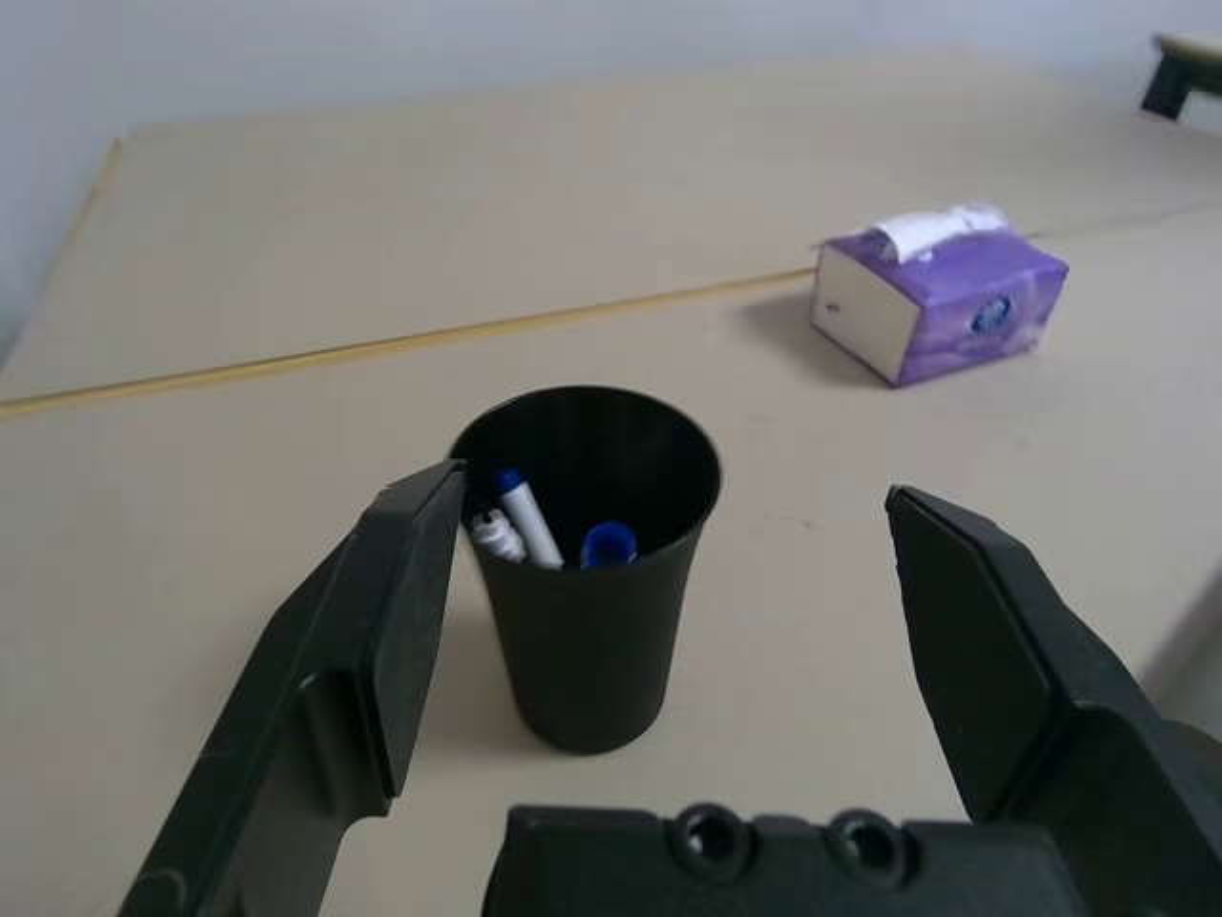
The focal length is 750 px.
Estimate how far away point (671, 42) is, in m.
1.116
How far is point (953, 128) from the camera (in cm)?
82.6
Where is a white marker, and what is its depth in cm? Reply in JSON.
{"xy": [520, 505], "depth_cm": 22.3}
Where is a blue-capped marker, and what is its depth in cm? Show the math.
Location: (608, 545)
Endpoints: (583, 545), (634, 545)
Size in pixels = 634 - 583 = 51 px
Actual size ≈ 1.7 cm
Distance = focal length · actual size / size in pixels = 750 · 1.7 / 51 = 25.0 cm
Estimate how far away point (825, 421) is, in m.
0.430
